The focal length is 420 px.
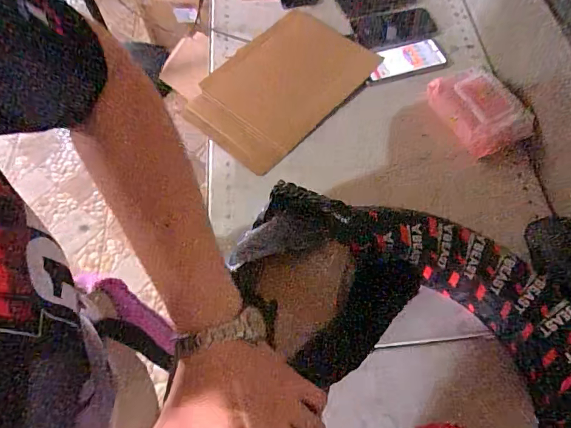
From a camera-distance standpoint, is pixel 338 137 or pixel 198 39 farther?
pixel 198 39

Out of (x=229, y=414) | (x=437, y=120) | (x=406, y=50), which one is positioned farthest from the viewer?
(x=406, y=50)

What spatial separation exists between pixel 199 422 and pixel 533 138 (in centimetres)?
63.0

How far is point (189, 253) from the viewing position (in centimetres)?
31.6

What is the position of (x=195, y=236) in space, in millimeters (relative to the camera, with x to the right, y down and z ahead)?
(-67, 17, 321)

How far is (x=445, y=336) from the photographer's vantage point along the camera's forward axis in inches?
21.49

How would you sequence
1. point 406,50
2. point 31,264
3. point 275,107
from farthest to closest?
point 275,107 → point 406,50 → point 31,264

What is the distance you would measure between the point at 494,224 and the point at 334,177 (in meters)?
0.270

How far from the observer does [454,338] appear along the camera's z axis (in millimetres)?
544

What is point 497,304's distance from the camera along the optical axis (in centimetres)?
50.0

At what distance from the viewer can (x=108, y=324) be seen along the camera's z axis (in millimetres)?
493

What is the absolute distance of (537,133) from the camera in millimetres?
641

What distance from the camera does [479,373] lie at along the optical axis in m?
0.520

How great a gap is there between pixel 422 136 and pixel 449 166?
6.9 cm

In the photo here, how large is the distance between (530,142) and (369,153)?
0.837ft

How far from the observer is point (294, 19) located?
2.766 feet

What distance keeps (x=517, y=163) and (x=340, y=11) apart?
0.498 m

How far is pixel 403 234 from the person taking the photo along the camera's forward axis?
0.500 m

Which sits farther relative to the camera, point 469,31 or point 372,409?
point 469,31

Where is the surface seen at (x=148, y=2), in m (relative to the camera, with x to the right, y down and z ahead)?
(-0.597, -0.933, 1.933)

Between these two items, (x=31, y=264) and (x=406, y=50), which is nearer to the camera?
(x=31, y=264)

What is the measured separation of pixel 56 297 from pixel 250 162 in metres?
0.506

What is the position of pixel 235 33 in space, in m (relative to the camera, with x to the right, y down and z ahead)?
(-0.100, -0.370, 0.882)
